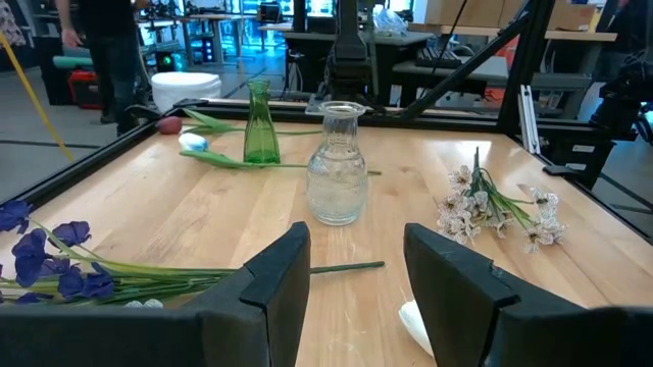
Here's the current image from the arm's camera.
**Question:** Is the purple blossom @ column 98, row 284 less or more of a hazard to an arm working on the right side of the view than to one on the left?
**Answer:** less

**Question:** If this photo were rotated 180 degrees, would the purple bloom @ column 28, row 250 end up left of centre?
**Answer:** no

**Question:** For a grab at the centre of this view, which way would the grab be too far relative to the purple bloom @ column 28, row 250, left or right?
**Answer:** right

